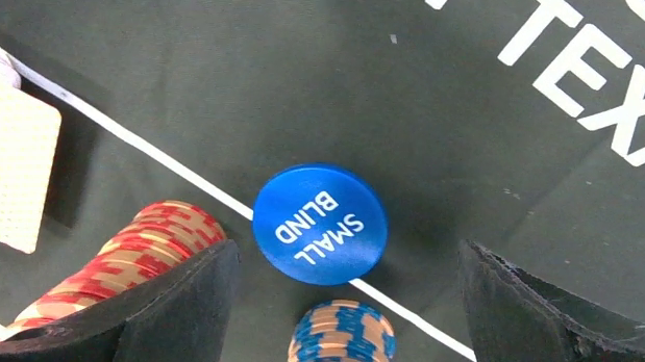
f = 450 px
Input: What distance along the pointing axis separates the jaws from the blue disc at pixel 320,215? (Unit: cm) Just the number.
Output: 2.1
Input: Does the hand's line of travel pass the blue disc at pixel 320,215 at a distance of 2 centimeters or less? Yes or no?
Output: yes
